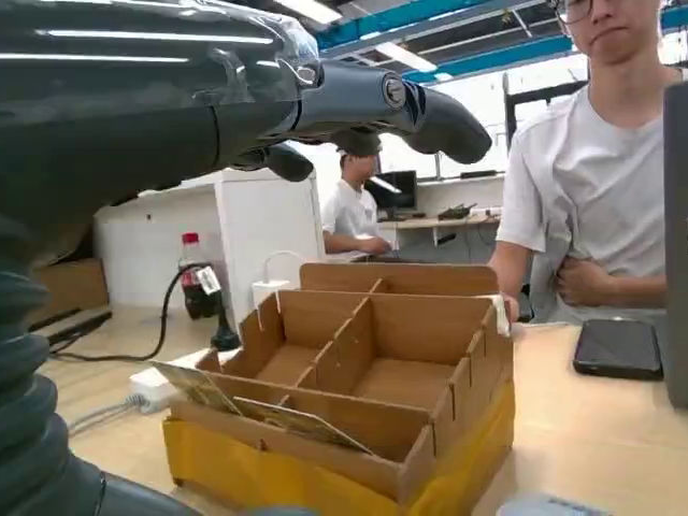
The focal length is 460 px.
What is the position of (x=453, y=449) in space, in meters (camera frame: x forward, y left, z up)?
(0.248, -0.060, -0.105)

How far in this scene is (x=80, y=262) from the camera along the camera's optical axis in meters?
1.064

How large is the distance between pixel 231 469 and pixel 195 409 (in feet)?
0.156

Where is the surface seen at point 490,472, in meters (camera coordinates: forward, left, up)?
(0.295, -0.096, -0.141)

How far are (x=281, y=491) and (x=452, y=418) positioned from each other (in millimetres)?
110

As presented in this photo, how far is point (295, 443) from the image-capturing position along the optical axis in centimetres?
25.6

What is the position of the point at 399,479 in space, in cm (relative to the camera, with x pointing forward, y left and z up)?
(21.3, -2.6, -10.4)

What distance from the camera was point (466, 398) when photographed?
0.259m

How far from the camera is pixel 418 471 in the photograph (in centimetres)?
22.2

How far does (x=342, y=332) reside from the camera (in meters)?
0.331

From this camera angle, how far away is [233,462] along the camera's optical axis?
11.65 inches

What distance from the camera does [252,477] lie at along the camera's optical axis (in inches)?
11.28

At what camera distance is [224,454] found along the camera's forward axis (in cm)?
30.1

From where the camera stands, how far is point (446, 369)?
1.080 feet
